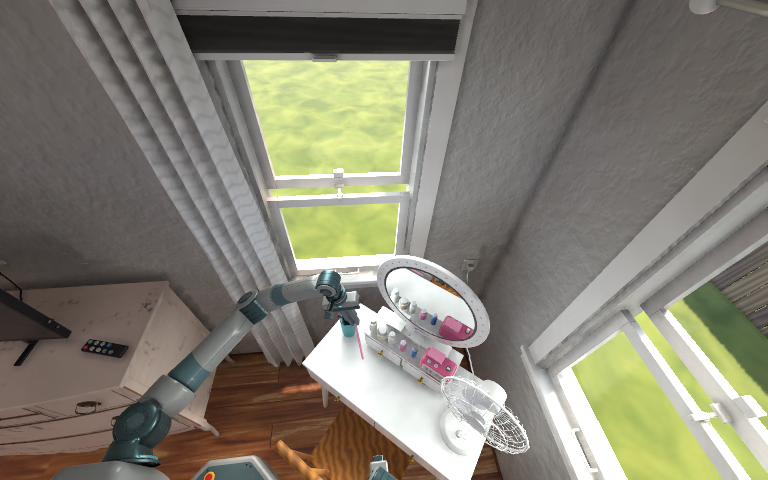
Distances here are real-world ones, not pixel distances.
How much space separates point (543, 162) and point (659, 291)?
56.6cm

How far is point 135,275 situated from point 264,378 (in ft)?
3.475

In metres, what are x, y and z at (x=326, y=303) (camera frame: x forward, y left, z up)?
(1.054, 0.203, -0.224)

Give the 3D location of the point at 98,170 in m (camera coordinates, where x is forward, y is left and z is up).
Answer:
(0.983, 0.937, 0.228)

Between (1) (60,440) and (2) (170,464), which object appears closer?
(1) (60,440)

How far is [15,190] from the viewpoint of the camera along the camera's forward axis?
3.294 feet

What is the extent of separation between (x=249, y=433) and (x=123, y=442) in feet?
4.100

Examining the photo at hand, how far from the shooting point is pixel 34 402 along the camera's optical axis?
103.1 cm

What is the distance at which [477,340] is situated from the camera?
3.593 ft

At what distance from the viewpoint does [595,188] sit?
3.085 ft

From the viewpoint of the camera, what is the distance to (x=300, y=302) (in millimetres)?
1707

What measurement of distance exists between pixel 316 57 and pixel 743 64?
0.881 metres

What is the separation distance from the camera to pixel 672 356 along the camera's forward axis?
263.9cm

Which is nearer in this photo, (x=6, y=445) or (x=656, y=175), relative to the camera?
(x=656, y=175)

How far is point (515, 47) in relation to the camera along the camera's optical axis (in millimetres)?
842

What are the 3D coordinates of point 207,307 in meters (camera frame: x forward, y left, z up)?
(1.644, 0.969, -0.371)

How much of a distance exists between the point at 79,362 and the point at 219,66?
1.204 m

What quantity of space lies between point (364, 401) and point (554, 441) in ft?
2.585

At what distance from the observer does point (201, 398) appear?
163.9 centimetres

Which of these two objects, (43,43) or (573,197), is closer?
(43,43)

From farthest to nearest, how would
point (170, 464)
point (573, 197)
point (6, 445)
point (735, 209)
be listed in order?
point (170, 464) → point (6, 445) → point (573, 197) → point (735, 209)

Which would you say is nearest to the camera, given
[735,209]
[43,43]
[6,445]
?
[735,209]

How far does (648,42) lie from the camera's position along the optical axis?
751 mm
